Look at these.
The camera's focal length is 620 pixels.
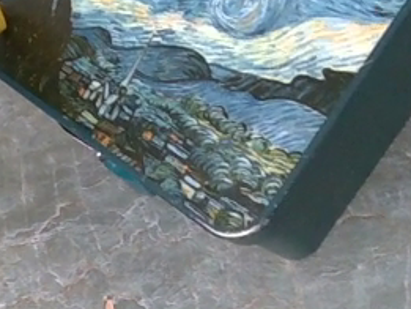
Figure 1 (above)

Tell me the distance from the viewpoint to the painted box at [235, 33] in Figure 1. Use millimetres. 212
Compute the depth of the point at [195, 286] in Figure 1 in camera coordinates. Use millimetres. 273
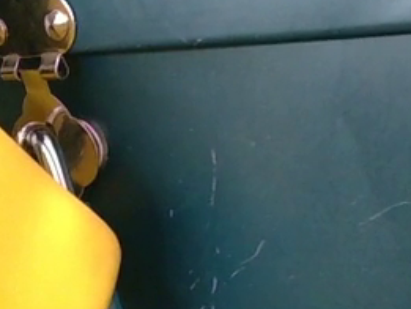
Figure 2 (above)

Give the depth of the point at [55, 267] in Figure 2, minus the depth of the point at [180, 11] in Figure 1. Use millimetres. -142
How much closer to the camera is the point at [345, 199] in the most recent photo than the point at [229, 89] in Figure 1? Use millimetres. 123
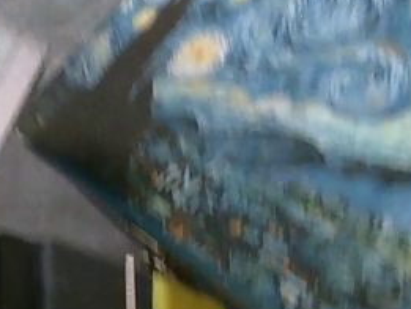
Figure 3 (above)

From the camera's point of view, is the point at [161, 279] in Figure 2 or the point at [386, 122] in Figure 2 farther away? point at [161, 279] in Figure 2
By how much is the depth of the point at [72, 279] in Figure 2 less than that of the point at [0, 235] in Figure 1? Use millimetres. 241
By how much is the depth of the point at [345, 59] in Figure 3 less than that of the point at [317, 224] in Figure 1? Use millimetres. 43
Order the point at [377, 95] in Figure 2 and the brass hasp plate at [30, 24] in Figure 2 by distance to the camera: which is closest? point at [377, 95] in Figure 2
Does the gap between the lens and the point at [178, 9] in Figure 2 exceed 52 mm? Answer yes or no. Yes.
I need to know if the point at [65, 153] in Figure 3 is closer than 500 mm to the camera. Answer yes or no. Yes.
